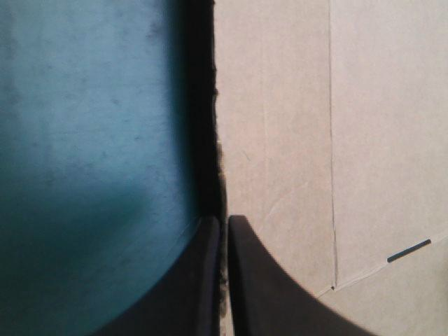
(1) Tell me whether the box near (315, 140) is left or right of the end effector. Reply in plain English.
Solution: Easy: right.
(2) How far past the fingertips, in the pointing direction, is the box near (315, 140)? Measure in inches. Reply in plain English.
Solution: Close to 4.2 inches.
